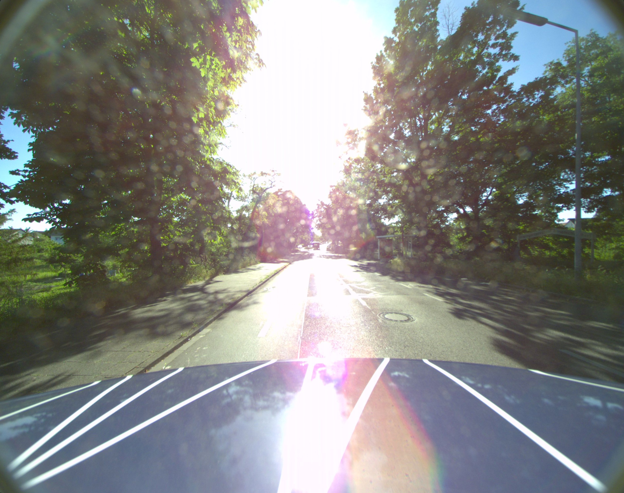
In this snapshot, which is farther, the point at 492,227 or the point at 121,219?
the point at 492,227

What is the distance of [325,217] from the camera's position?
50008 mm

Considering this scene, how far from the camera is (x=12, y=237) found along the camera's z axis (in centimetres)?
1015

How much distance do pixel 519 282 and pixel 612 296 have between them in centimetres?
258

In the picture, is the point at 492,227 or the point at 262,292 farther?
the point at 492,227

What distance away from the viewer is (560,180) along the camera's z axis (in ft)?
51.9

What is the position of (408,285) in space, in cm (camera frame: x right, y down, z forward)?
(404, 155, 932)

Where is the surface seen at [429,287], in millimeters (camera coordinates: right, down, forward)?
(4774, 1570, 9001)

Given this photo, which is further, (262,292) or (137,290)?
(262,292)

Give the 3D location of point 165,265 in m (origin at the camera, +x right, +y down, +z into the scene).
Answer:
(-6.43, 0.72, 9.55)

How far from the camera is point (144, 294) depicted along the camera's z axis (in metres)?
6.64

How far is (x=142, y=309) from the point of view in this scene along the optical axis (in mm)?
5825

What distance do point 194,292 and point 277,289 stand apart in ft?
9.85

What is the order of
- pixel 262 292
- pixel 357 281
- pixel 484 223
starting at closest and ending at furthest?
pixel 262 292 → pixel 357 281 → pixel 484 223

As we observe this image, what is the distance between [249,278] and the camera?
11.3 metres

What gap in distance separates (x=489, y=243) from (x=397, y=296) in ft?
61.0

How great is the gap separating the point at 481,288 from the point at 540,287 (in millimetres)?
1591

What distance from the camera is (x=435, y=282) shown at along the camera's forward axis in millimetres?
9815

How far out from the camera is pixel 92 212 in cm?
694

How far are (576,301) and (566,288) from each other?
2.09 ft

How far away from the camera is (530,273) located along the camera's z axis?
890 cm

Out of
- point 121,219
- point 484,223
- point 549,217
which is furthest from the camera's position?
point 484,223

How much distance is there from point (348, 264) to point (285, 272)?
6.51m
